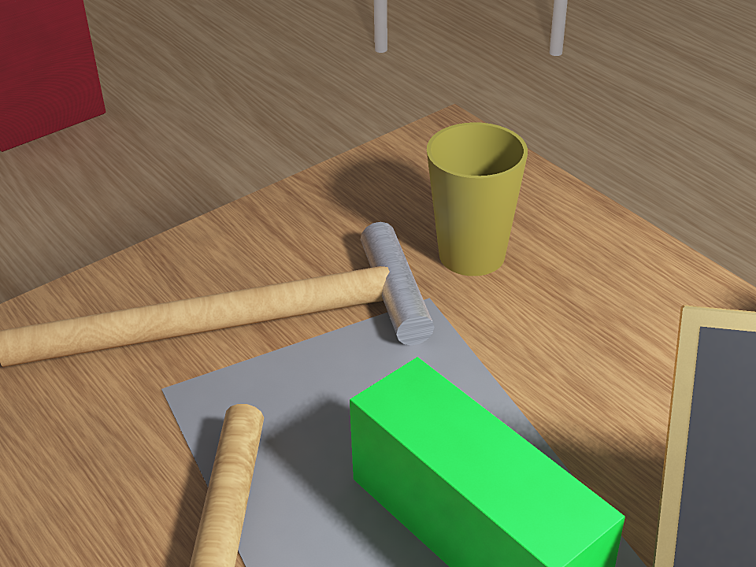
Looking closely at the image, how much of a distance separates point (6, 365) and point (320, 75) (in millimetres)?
1677

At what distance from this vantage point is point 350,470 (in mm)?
686

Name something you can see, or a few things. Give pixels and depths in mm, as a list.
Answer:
- hammer (239, 309): 773 mm

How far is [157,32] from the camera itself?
2.509 m

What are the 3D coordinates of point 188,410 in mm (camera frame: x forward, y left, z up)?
(728, 124, -84)

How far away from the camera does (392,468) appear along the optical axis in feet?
2.071

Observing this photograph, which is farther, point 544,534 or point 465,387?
point 465,387

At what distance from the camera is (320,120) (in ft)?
7.250

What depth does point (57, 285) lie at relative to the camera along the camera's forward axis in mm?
830

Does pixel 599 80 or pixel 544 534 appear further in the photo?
pixel 599 80

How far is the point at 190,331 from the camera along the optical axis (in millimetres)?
772

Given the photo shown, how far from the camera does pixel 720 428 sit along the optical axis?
1.772ft

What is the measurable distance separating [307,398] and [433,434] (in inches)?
5.68

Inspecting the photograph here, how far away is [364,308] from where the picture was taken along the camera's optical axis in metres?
0.804

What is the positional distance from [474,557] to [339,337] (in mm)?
224

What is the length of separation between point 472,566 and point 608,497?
109mm

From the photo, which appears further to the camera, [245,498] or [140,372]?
[140,372]

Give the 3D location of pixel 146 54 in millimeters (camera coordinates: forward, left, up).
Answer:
(2431, 509, 502)
